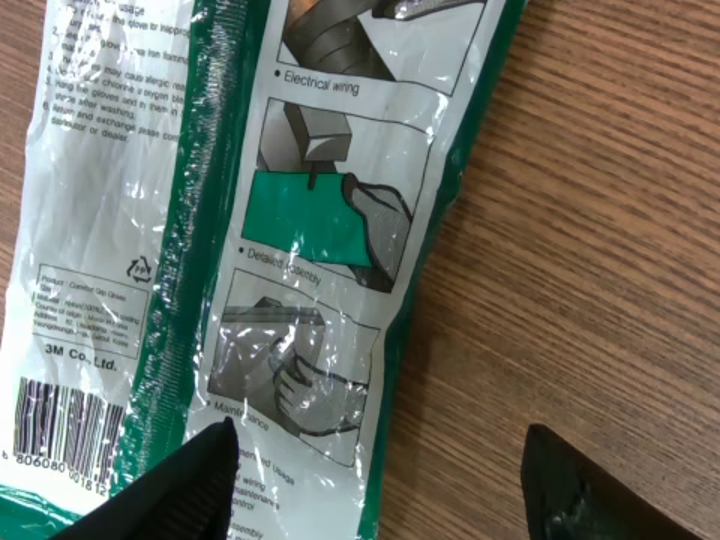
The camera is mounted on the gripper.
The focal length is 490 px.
Question: For this image, determine the depth of pixel (714,242). (Unit: mm) Just the number.
Answer: 108

Question: How far apart are pixel (311,54) and pixel (558,158) in real space, point to point? (Unit: mm) Just the number.
Answer: 66

Question: Say how far pixel (714,242) is from pixel (245,117). (Unit: mm) Just the number.
Answer: 119

